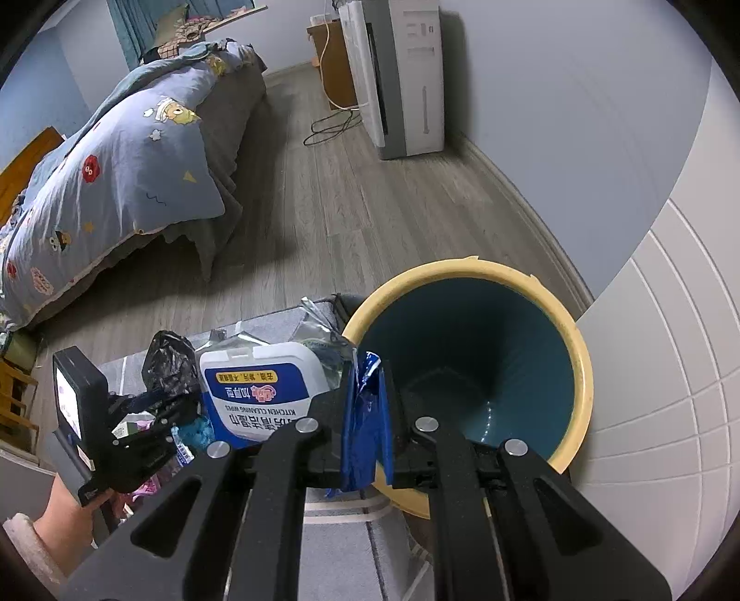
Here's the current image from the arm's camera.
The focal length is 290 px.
Checking: how far is the round teal waste bin at pixel (583, 370) from my camera right now in millimetres? Roughly is fine. Number only.
214
Checking: how far is the crumpled blue foil-and-plastic wipes pack at pixel (259, 397) from my camera right now in millimetres? Roughly is fine. Number only.
136
Checking: how far is the spot at (500, 213) from my camera right now in millimetres? Roughly is fine. Number only.
687
Checking: how far is the spot at (192, 167) from my camera right now in millimetres? Roughly is fine. Number only.
496
